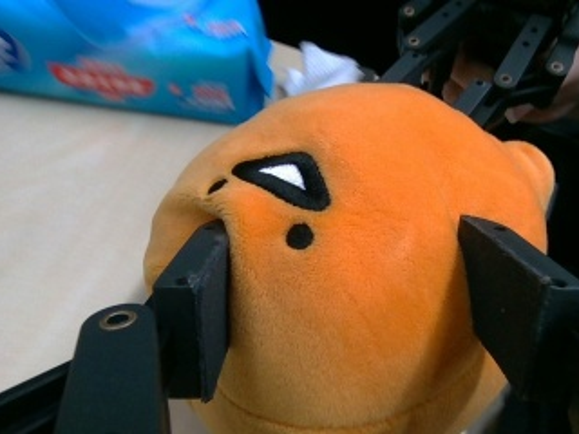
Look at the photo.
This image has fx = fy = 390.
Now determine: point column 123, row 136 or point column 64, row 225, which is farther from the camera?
point column 123, row 136
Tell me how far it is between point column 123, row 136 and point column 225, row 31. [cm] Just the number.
9.8
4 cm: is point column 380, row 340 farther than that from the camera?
Yes.
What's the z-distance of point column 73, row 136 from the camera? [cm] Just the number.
25.8
